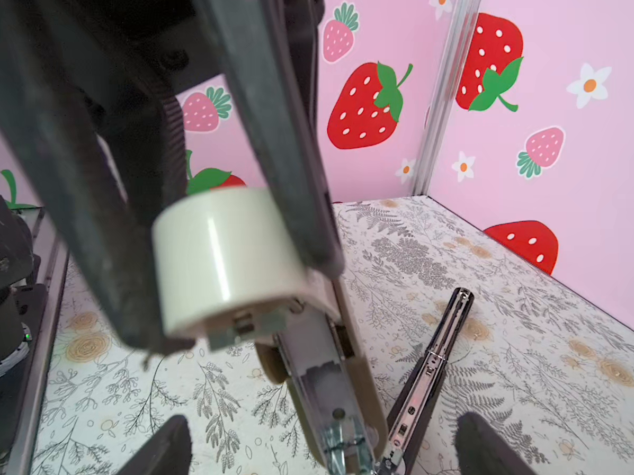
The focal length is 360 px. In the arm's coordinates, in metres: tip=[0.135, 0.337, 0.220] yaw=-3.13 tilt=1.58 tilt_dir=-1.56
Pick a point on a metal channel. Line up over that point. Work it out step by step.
Metal channel: at (327, 406)
Spot straight below the gripper: below the picture
Gap right in the picture ≈ 0.004 m
Gap up in the picture ≈ 0.013 m
Picture right, in the arm's axes = (cos(yaw), sin(yaw)) = (cos(-3.13), sin(-3.13)) = (-1.000, -0.012)
Picture up, in the arm's axes = (-sin(yaw), cos(yaw)) = (0.012, -1.000)
Move = gap right * picture right + gap up * picture up = 0.004 * (-1.000, -0.012) + 0.013 * (0.012, -1.000) = (-0.004, -0.013) m
New position = tip + move = (0.135, 0.337) + (-0.004, -0.013) = (0.131, 0.324) m
Distance to move = sqrt((-0.004)^2 + (-0.013)^2) = 0.014 m
Lined up already (within 0.02 m)? 0.014 < 0.02, so yes
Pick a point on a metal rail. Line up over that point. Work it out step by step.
Metal rail: at (426, 380)
Spot straight below the gripper: below the picture
Gap right in the picture ≈ 0.135 m
Gap up in the picture ≈ 0.194 m
Picture right, in the arm's axes = (cos(yaw), sin(yaw)) = (cos(-3.13), sin(-3.13)) = (-1.000, -0.012)
Picture up, in the arm's axes = (-sin(yaw), cos(yaw)) = (0.012, -1.000)
Move = gap right * picture right + gap up * picture up = 0.135 * (-1.000, -0.012) + 0.194 * (0.012, -1.000) = (-0.133, -0.196) m
New position = tip + move = (0.135, 0.337) + (-0.133, -0.196) = (0.002, 0.141) m
Distance to move = sqrt((-0.133)^2 + (-0.196)^2) = 0.237 m
Lined up already (within 0.02 m)? 0.237 >= 0.02, so no
